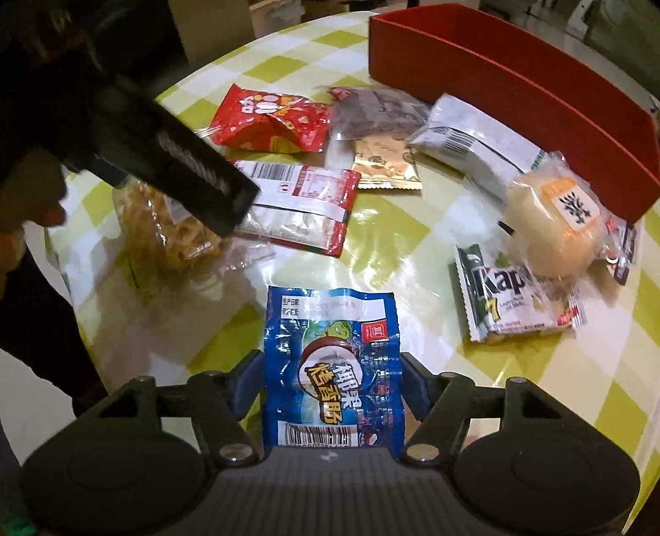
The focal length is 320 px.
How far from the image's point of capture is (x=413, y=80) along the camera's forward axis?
24.7 cm

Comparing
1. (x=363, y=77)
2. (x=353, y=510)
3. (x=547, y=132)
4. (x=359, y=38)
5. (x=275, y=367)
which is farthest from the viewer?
(x=359, y=38)

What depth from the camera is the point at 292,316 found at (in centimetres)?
14.6

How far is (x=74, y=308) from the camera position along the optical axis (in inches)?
7.43

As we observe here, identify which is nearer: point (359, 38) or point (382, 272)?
point (382, 272)

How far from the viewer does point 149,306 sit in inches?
7.30

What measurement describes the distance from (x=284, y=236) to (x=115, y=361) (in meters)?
0.143

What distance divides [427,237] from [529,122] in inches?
5.26

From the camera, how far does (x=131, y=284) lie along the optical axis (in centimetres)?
19.4

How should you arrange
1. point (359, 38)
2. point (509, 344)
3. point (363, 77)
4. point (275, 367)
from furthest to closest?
point (359, 38) > point (363, 77) > point (509, 344) > point (275, 367)

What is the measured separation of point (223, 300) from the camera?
0.184 meters

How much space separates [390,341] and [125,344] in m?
0.168

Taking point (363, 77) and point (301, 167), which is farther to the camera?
point (363, 77)

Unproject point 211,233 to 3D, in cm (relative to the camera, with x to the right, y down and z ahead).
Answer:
(-7.2, -2.1, 18.3)

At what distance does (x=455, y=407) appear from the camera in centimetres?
7.1

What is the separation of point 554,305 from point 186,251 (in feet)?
0.722

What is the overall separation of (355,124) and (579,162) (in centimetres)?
17.9

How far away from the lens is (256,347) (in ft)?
0.560

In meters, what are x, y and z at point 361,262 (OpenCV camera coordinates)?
(0.019, -0.003, 0.189)

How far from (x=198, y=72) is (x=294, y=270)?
323 mm

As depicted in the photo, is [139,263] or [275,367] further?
[139,263]

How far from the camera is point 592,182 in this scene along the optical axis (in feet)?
0.577

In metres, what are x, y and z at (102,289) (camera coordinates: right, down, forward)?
(-0.172, 0.014, 0.194)
